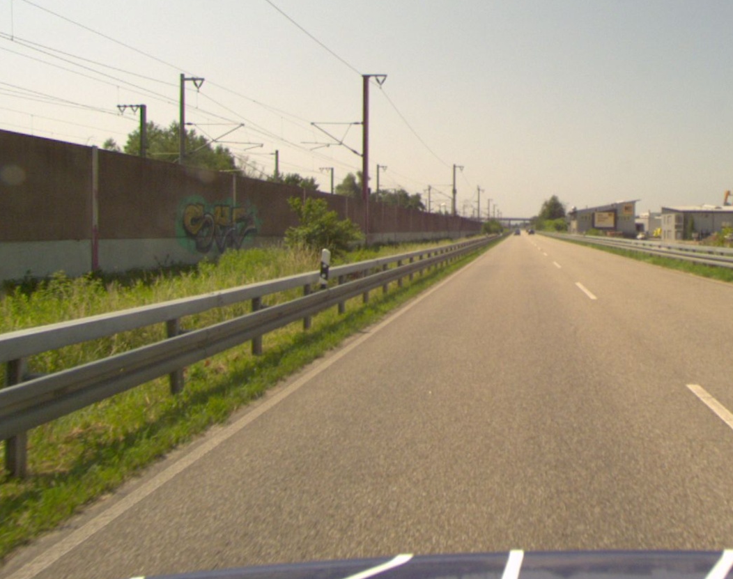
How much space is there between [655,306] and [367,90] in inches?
1332

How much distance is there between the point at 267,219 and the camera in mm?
27116

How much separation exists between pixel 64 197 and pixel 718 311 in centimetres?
1431

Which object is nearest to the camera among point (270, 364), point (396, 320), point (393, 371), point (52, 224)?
point (393, 371)

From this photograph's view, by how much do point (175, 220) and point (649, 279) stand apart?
14.6 m

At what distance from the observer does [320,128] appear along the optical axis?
43780 millimetres

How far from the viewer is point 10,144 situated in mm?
14562

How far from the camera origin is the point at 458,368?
777 cm

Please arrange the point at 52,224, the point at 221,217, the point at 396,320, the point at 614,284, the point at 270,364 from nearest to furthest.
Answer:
the point at 270,364
the point at 396,320
the point at 52,224
the point at 614,284
the point at 221,217

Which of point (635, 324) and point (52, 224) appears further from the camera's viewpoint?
point (52, 224)

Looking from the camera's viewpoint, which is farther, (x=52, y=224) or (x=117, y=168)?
(x=117, y=168)

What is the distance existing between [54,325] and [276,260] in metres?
9.21

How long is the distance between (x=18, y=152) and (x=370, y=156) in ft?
97.8

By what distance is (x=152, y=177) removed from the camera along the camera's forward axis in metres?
19.3

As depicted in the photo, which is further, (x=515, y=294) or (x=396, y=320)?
(x=515, y=294)

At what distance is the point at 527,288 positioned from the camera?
16966 mm

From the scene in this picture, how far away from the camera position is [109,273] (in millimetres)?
17736

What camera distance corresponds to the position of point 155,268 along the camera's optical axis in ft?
64.4

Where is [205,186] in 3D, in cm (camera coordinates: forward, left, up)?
(2214, 480, 338)

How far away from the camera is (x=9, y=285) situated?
14.7 m

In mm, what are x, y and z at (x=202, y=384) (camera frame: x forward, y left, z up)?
(7783, 1661, -1018)

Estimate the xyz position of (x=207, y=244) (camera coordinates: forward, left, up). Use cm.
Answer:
(2249, 475, 153)

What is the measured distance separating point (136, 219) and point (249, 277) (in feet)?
12.2
